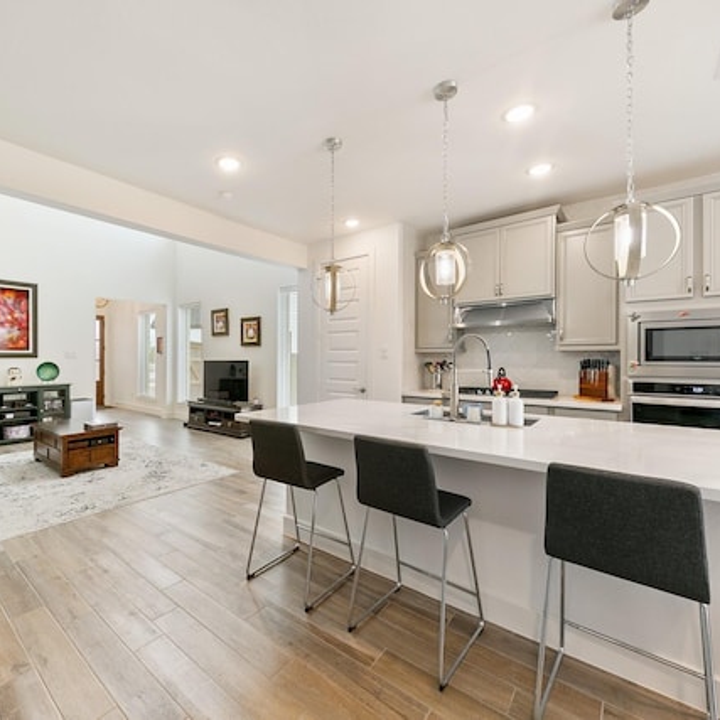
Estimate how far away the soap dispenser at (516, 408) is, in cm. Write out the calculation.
Opposite edges: (515, 384), (516, 427)
Physical size ≈ 22.2 cm
Size in the image = √((516 − 515)² + (427 − 384)²) = 43 px
Focal length ≈ 410 px
Distance from the camera = focal length × physical size ÷ size in the image = 410 × 22.2 ÷ 43 = 211.7 cm
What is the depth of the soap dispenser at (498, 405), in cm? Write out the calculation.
Opposite edges: (500, 390), (499, 426)
Physical size ≈ 18.9 cm
Size in the image = √((500 − 499)² + (426 − 390)²) = 36 px
Distance from the camera = focal length × physical size ÷ size in the image = 410 × 18.9 ÷ 36 = 215.2 cm
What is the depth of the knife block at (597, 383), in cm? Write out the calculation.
Opposite edges: (578, 383), (615, 383)
Physical size ≈ 30.9 cm
Size in the image = 615 − 578 = 37 px
Distance from the camera = focal length × physical size ÷ size in the image = 410 × 30.9 ÷ 37 = 342.4 cm
